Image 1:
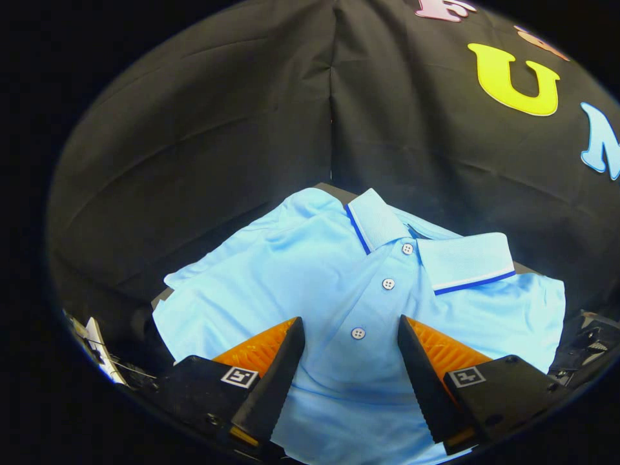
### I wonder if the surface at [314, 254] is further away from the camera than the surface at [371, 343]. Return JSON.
{"result": true}

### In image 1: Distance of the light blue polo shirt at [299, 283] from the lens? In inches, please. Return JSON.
{"result_in": 6.6}

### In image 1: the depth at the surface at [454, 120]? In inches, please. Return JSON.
{"result_in": 18.0}

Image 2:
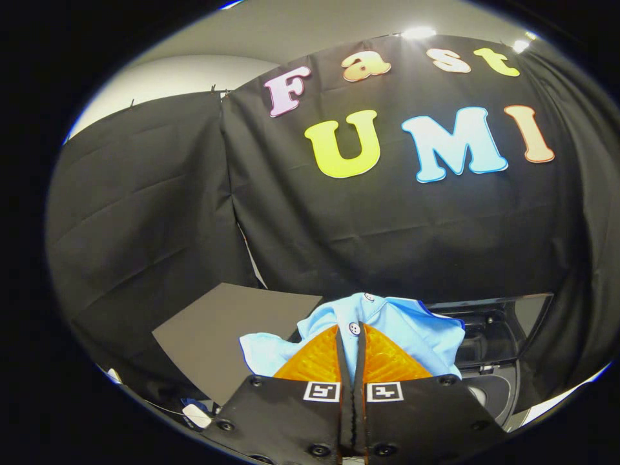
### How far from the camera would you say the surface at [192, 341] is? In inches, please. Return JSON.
{"result_in": 11.8}

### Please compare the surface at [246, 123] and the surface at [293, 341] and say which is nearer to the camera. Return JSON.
{"result": "surface at [293, 341]"}

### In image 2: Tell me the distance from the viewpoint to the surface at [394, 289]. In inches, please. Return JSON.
{"result_in": 33.6}

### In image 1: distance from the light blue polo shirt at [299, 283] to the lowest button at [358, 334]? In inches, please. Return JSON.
{"result_in": 2.7}

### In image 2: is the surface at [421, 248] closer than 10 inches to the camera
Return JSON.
{"result": false}

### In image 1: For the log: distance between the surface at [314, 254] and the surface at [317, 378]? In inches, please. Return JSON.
{"result_in": 4.7}

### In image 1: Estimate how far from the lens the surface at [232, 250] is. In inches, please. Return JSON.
{"result_in": 8.7}

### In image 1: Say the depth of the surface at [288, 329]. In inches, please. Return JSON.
{"result_in": 4.8}

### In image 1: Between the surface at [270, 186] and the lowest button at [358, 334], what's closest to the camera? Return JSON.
{"result": "lowest button at [358, 334]"}

